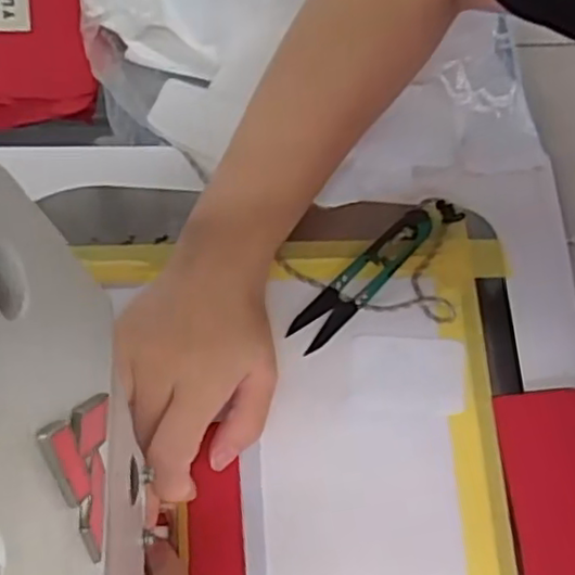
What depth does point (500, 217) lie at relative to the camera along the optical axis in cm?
42.5

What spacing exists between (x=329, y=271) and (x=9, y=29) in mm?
256

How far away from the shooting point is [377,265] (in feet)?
1.318

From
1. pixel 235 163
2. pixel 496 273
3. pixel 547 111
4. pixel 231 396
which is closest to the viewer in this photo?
pixel 231 396

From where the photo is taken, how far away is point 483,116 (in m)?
0.444

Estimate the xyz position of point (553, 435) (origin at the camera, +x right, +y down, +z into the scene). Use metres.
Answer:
(0.140, 0.078, 0.361)

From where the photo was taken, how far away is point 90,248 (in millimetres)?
402

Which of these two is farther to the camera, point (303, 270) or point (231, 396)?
point (303, 270)

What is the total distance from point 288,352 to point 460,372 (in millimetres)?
94

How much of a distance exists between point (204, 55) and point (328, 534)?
294 mm

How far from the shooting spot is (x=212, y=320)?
34.2cm

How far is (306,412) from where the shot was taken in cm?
36.6

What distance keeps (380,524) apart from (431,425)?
0.193 feet

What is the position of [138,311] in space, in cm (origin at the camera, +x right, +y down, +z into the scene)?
(-7.2, 1.3, 34.4)

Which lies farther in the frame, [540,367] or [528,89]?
[528,89]

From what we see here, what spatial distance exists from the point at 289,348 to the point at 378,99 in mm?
139

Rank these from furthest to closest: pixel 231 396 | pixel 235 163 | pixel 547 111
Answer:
pixel 547 111 → pixel 235 163 → pixel 231 396

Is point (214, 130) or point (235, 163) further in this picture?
point (214, 130)

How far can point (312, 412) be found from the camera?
36.6 cm

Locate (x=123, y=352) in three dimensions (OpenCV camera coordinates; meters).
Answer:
(-0.076, 0.030, 0.324)

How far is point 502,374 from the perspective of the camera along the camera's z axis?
37.4cm

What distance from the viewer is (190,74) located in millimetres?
448

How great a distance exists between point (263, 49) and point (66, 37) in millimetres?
121
